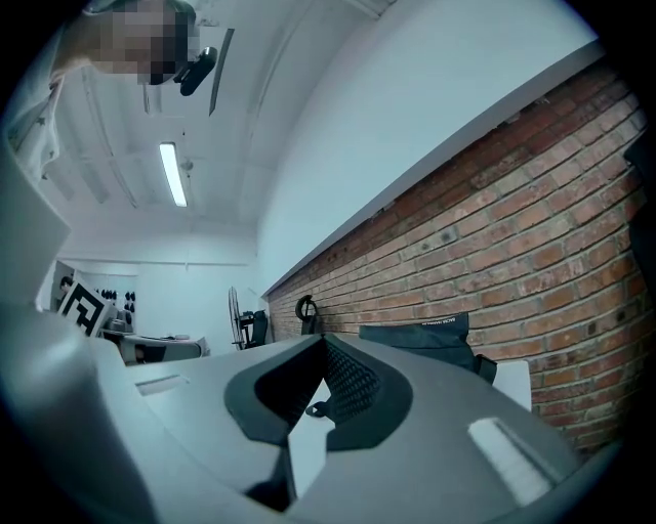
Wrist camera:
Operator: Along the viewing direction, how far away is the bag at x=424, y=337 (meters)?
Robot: 0.314 m
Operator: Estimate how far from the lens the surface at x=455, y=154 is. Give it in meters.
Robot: 0.364 m
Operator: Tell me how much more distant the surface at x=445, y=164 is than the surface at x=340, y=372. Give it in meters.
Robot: 0.348 m
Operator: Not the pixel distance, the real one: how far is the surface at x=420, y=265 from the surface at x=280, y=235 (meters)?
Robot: 1.408 m
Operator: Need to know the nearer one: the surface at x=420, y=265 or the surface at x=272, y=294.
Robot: The surface at x=420, y=265
